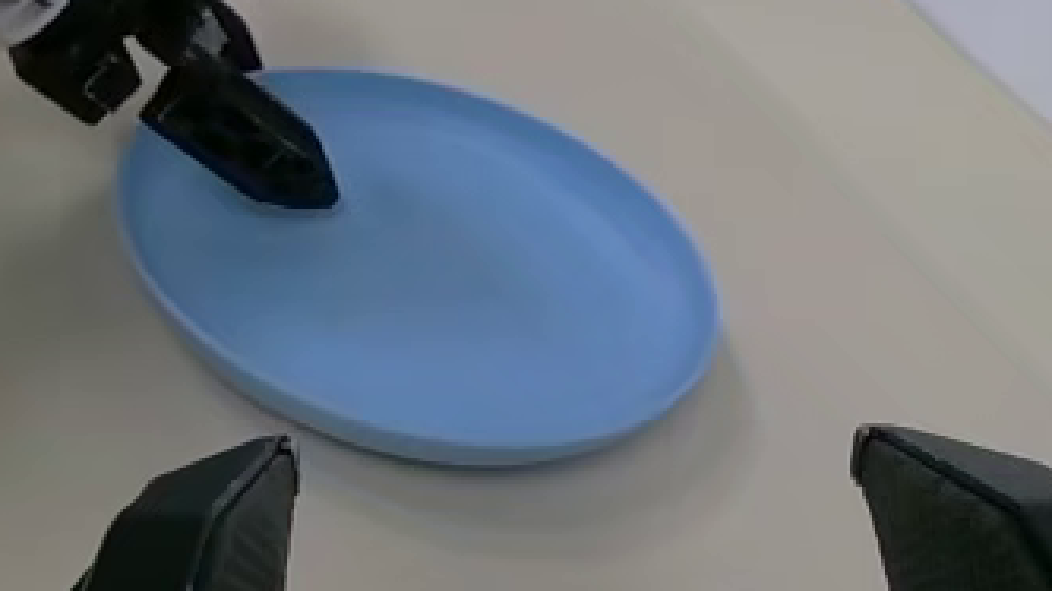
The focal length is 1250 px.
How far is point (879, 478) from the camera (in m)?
0.10
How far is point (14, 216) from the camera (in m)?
0.35
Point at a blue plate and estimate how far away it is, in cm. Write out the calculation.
Location: (497, 304)
Edge pixels: (119, 184), (708, 353)
Apparent size = √((708 - 119)² + (353 - 184)²) = 613 px
True size ≈ 18.0 cm
Depth = focal length · true size / apparent size = 1250 · 18.0 / 613 = 36.7 cm
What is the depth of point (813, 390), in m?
0.41
